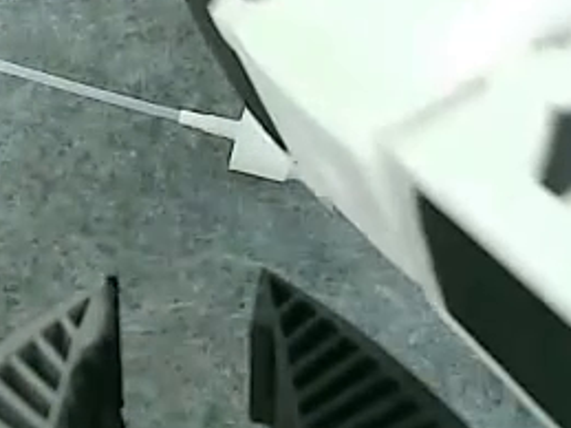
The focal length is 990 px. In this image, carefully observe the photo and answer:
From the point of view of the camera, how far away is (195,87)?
0.310 m

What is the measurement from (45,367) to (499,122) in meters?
0.058

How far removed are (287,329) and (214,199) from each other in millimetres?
177

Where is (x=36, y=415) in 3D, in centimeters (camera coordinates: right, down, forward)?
(-2.6, 2.1, 10.4)

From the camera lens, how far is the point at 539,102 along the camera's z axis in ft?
0.357

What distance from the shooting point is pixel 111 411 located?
0.408 ft

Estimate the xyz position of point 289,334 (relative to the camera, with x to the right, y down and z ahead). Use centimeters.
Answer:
(0.1, 1.5, 12.2)

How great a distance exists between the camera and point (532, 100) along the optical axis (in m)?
0.109

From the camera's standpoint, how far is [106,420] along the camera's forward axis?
0.122 metres

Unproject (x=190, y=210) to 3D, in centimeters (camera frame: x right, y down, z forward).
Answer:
(-2.8, -0.1, 29.7)

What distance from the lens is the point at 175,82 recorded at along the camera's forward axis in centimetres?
31.0

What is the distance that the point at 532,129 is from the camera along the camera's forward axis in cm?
10.7

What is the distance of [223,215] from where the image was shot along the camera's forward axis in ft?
0.973

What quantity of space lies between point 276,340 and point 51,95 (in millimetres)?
207

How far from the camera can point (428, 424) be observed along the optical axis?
0.342 ft
